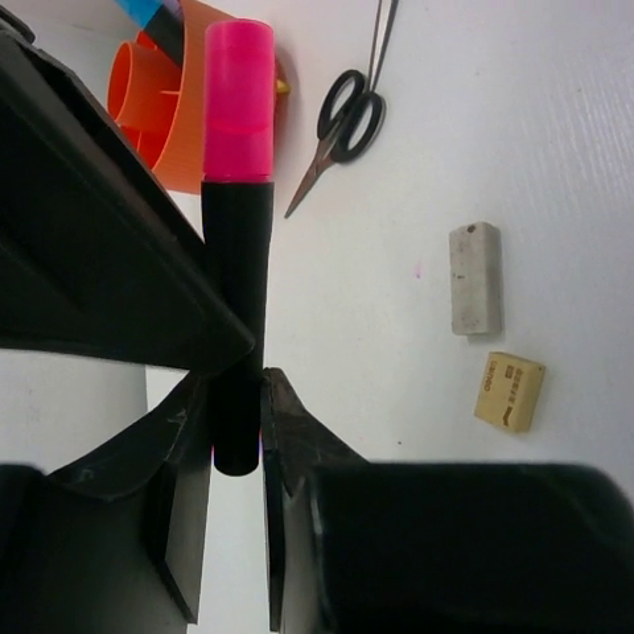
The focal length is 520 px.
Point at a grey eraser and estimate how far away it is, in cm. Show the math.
Position in the image: (474, 243)
Edge pixels: (474, 223), (477, 333)
Size in the image = sqrt((477 - 474)^2 + (333 - 223)^2) = 110 px
Physical size: about 5.4 cm
Distance = focal length * physical size / size in the image = 520 * 5.4 / 110 = 25.5 cm
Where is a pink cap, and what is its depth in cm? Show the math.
Position in the image: (241, 78)
Edge pixels: (204, 100), (273, 101)
Size in the image = sqrt((273 - 204)^2 + (101 - 100)^2) = 69 px
Physical size: about 1.4 cm
Distance = focal length * physical size / size in the image = 520 * 1.4 / 69 = 10.6 cm
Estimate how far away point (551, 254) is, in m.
0.227
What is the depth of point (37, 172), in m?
0.095
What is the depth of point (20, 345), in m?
0.107
